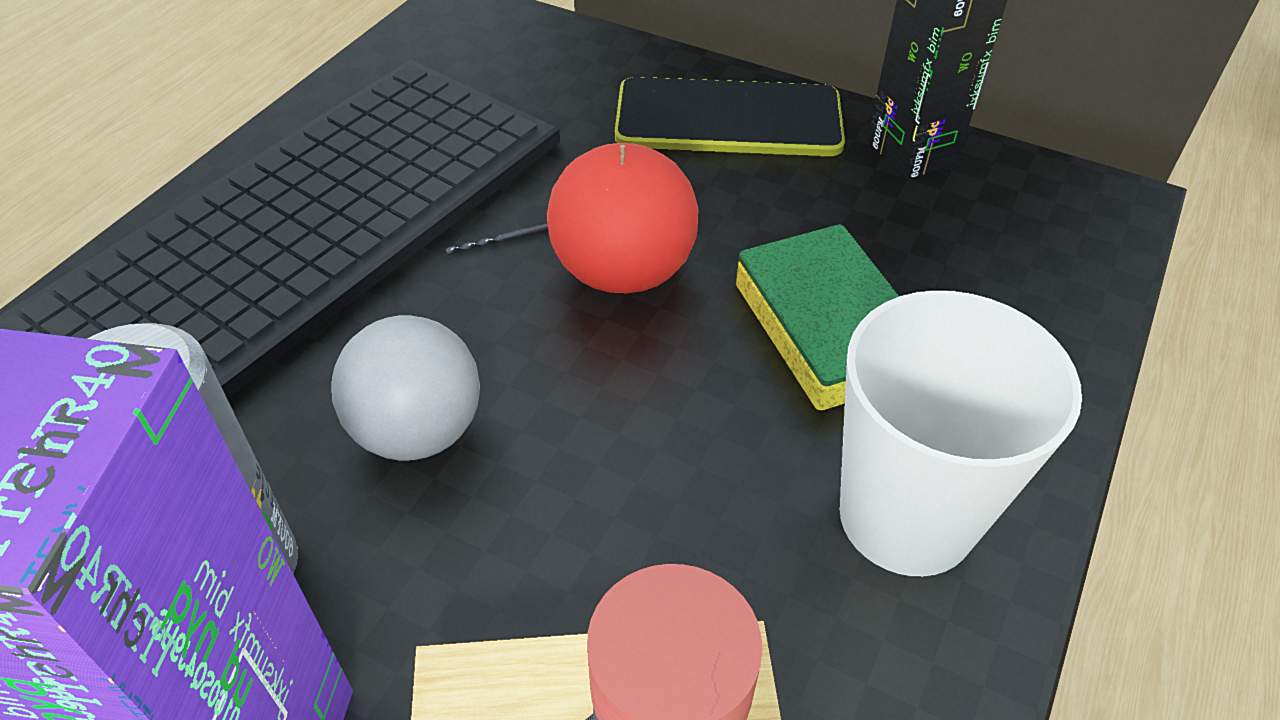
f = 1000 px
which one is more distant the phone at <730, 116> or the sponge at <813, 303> phone
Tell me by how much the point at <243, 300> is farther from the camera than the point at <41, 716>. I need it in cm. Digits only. 26.4
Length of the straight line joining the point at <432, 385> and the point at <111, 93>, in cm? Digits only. 163.4
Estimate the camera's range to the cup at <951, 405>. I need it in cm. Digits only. 44.3
